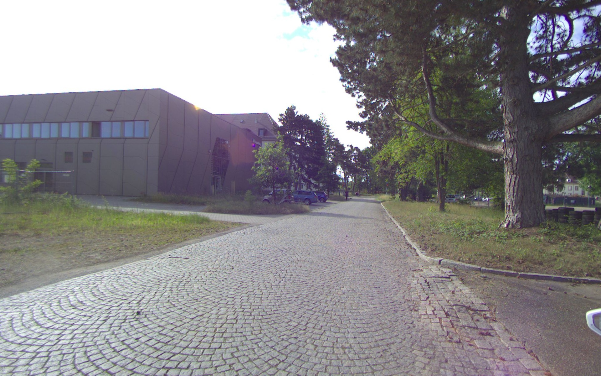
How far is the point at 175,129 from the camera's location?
31.6 metres

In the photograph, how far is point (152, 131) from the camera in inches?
1146

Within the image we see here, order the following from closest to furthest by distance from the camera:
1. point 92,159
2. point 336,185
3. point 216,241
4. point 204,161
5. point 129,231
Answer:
point 216,241 < point 129,231 < point 92,159 < point 204,161 < point 336,185

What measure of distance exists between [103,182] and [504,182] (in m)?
33.1

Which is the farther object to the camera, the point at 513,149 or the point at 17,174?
the point at 17,174

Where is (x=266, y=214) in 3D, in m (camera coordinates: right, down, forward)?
(-1.99, 1.28, 17.05)

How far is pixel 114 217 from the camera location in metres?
11.5

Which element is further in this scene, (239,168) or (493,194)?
(239,168)

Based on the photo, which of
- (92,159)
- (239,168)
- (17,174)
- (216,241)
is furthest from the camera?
(239,168)

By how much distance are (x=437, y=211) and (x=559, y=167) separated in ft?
18.8

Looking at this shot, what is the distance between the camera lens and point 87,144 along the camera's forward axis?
3054 cm

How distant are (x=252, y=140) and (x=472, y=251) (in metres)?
47.5

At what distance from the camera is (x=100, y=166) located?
3045 centimetres

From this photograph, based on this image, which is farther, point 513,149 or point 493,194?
point 493,194

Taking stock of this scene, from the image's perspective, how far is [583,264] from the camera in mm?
5897

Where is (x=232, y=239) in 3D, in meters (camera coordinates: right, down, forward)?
(-1.96, 1.31, 8.54)

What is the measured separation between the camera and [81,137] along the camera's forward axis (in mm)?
30792

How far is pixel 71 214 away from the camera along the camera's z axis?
12.0 metres

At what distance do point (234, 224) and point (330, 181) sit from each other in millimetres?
42766

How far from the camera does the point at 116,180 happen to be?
3006cm

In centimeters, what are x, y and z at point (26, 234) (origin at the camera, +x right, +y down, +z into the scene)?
(-734, 114, 819)

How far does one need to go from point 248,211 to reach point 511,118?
532 inches

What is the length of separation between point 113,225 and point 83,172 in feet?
84.5
